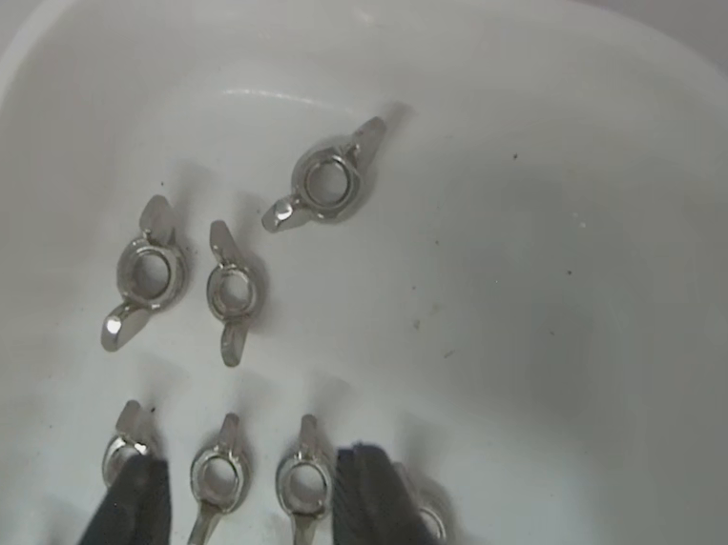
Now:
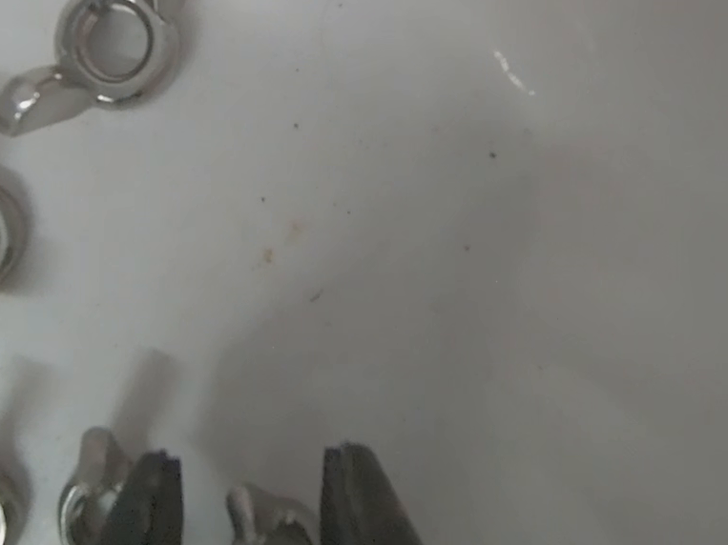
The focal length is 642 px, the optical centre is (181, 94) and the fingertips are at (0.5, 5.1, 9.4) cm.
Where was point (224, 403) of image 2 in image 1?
[384, 416]
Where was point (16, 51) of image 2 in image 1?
[265, 183]
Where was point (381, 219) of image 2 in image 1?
[480, 305]
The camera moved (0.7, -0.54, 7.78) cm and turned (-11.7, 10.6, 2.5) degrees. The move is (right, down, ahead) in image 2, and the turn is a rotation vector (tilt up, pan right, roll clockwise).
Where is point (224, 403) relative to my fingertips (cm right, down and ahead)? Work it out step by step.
Match in image 1: (384, 416)
Lens distortion: small, but non-square pixels can throw off triangulation
Depth by eye ≈ 10.3 cm
Right of the camera ≈ 0.7 cm
Down from the camera ≈ 4.6 cm
Offset = (right, down, depth) - fingertips = (0.7, 4.6, 10.3) - (0.5, 5.1, 9.4) = (0.2, -0.5, 0.9) cm
Between the fingers? maybe
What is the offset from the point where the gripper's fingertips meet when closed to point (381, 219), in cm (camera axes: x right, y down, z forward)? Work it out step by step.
Match in image 1: (480, 305)
Lens distortion: small, but non-square pixels can throw off triangulation
Depth by eye ≈ 10.3 cm
Right of the camera = (x - centre x) · depth / focal length = (381 - 181) · 10.3 / 642 = 3.2 cm
Down from the camera = (y - centre y) · depth / focal length = (219 - 94) · 10.3 / 642 = 2.0 cm
Offset = (right, down, depth) - fingertips = (3.2, 2.0, 10.3) - (0.5, 5.1, 9.4) = (2.7, -3.1, 0.9) cm
Between the fingers? no
